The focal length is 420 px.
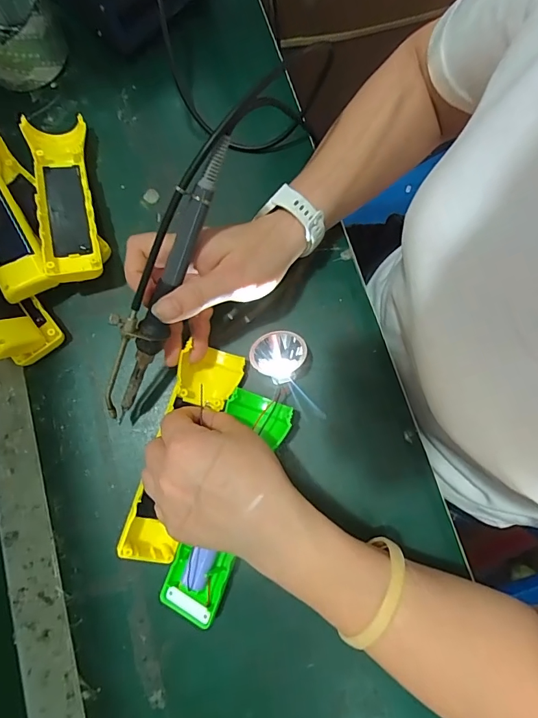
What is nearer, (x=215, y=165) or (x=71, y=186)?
(x=215, y=165)

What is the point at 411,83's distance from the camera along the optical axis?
0.313 meters

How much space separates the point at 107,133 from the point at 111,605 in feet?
1.335

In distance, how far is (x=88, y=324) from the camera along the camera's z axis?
0.354 m

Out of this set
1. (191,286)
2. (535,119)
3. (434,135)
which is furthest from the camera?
(434,135)

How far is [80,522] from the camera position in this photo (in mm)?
330

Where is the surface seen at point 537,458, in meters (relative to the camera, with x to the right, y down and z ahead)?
(0.129, 0.047, 0.206)

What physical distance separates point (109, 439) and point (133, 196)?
0.217m

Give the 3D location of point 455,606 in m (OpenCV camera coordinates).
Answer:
(0.106, 0.140, 0.247)

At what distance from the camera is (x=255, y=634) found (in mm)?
316

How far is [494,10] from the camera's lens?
246mm

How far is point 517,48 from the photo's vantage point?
22.5cm

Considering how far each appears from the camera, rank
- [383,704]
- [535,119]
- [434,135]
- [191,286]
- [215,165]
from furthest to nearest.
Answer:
1. [434,135]
2. [383,704]
3. [191,286]
4. [215,165]
5. [535,119]

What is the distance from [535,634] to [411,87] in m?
0.374

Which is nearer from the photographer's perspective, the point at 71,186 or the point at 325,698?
the point at 325,698

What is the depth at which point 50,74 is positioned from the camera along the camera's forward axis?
38.6 cm

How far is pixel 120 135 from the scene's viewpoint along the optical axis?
38.3 cm

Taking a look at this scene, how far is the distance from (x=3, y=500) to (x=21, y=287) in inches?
6.68

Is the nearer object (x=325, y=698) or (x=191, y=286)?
(x=191, y=286)

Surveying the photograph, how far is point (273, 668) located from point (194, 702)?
61 mm

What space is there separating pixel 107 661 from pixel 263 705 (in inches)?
4.63

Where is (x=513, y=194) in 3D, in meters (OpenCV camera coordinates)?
(0.125, -0.085, 0.214)

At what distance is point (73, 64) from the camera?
1.295 feet
